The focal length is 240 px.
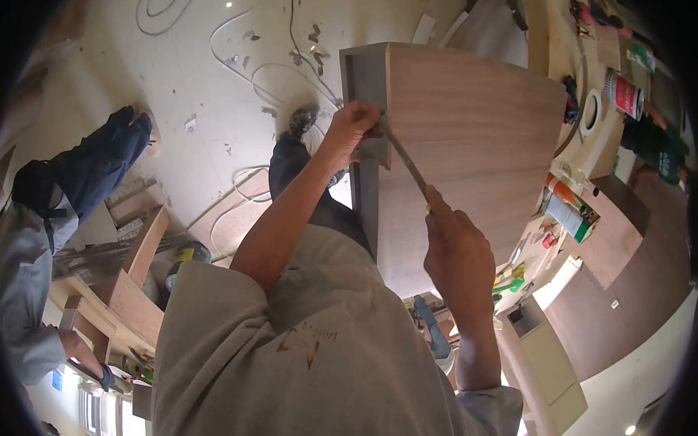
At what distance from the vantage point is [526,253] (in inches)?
36.84

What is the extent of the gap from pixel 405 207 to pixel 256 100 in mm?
922

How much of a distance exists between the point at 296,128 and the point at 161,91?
76.1cm

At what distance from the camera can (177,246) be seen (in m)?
1.284

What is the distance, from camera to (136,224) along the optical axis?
106.6cm

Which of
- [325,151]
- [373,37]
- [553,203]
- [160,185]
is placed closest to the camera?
[325,151]

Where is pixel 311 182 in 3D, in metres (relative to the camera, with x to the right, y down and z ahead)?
(-0.060, -0.056, 0.370)

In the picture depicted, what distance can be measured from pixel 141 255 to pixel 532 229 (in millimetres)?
1844

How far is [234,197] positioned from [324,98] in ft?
2.424

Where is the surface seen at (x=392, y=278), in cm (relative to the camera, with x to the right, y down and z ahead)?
(11.9, 16.6, 62.5)

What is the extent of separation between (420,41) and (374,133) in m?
0.970

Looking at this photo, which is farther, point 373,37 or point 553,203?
point 373,37

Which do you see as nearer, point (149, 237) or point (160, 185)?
point (149, 237)

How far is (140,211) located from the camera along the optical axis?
1046 mm

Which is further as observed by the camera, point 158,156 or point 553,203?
point 158,156

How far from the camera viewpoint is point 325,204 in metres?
1.030

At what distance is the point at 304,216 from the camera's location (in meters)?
0.379

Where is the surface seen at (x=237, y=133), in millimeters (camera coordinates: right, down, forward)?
(-564, -434, 1047)

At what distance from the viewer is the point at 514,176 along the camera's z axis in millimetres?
508

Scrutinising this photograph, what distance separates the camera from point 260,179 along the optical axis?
4.046 feet

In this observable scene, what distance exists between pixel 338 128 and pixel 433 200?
0.200 meters

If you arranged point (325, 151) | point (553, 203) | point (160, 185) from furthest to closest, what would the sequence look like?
point (160, 185) > point (553, 203) > point (325, 151)

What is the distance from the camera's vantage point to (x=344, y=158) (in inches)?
15.45
